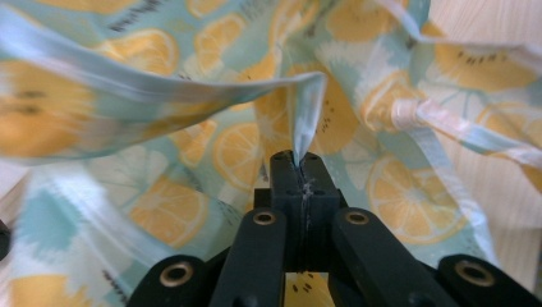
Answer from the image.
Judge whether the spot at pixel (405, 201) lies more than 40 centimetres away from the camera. no
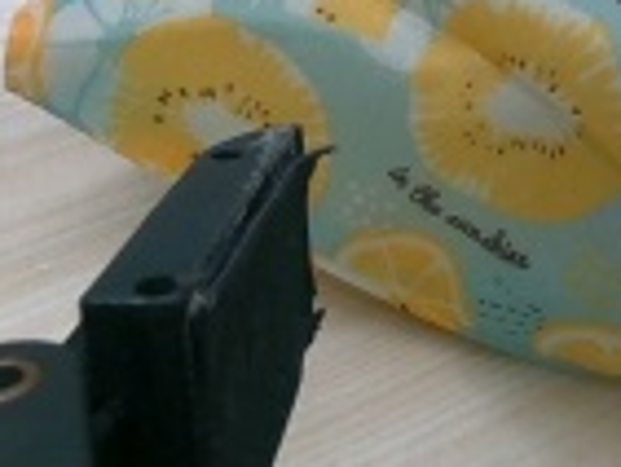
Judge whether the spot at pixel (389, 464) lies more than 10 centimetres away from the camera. yes
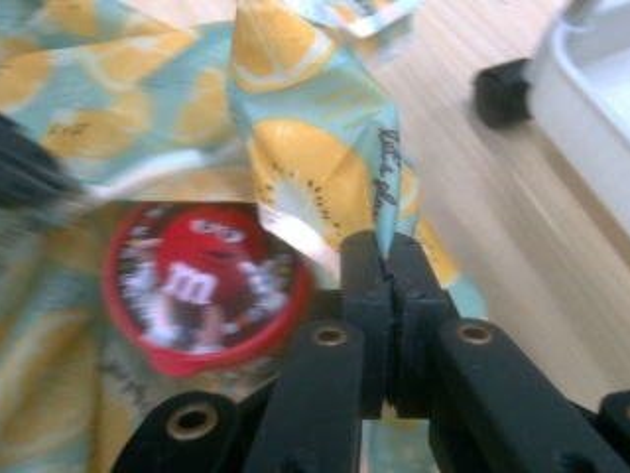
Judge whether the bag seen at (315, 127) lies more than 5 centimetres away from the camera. yes
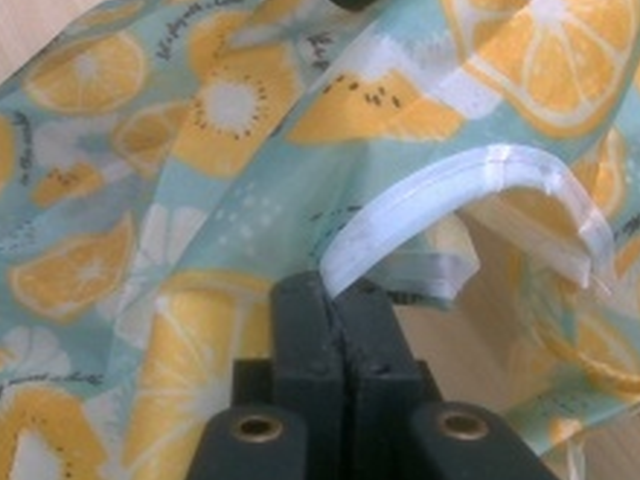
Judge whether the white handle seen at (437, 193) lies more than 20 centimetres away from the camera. no
